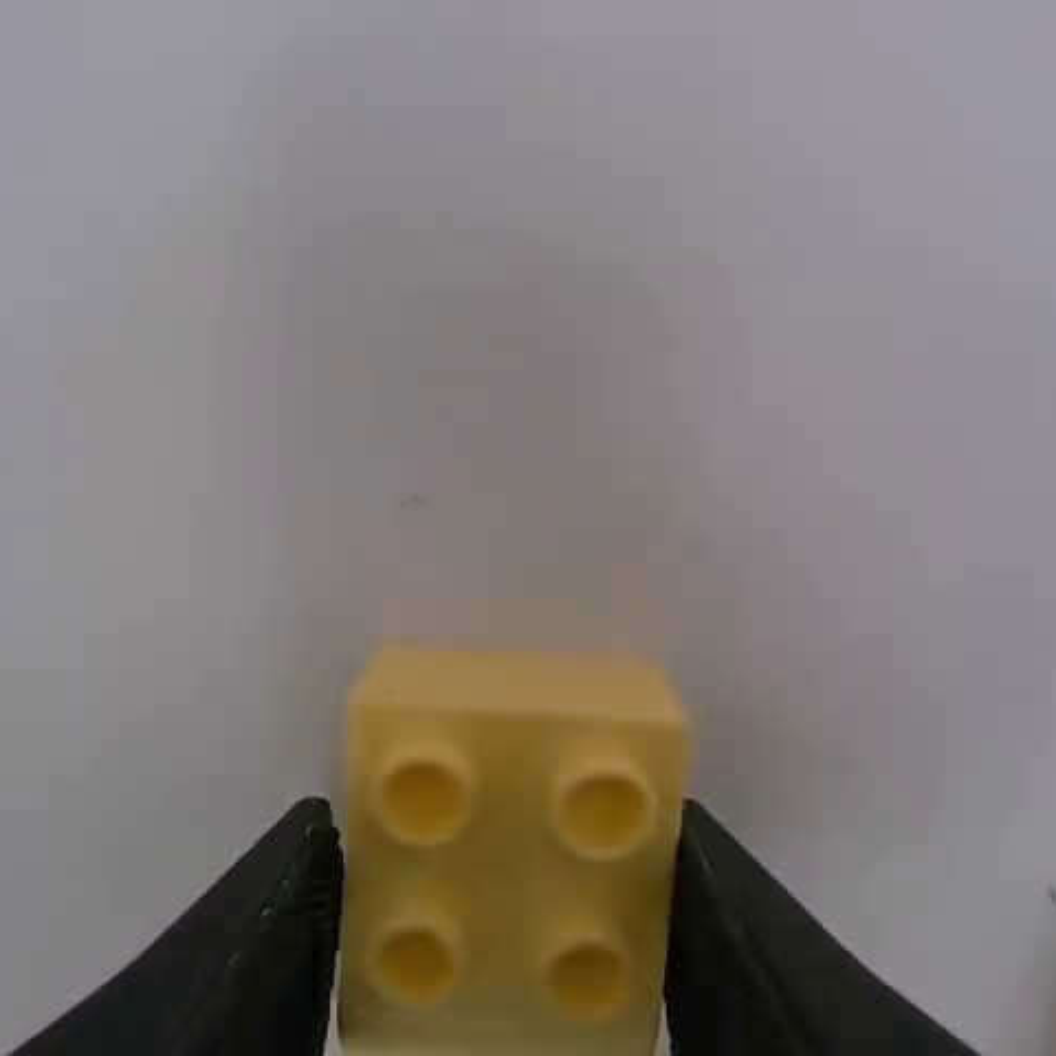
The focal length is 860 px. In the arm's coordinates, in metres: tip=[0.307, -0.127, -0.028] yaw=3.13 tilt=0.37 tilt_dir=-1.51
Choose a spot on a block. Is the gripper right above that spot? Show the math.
Block: pixel (518, 782)
Going straight down, the gripper lands at: (494, 847)
Gap right in the picture ~ 0.003 m
Gap up in the picture ~ 0.013 m
Picture right, in the arm's axes = (cos(yaw), sin(yaw)) = (cos(3.13), sin(3.13)) = (-1.000, 0.012)
Picture up, in the arm's axes = (-sin(yaw), cos(yaw)) = (-0.012, -1.000)
Move = gap right * picture right + gap up * picture up = 0.003 * (-1.000, 0.012) + 0.013 * (-0.012, -1.000) = (-0.003, -0.013) m
Target = tip + move = (0.307, -0.127) + (-0.003, -0.013) = (0.304, -0.140) m
Distance to move = sqrt((-0.003)**2 + (-0.013)**2) = 0.013 m
Lined up (within 0.02 m)? 0.013 < 0.02, so yes
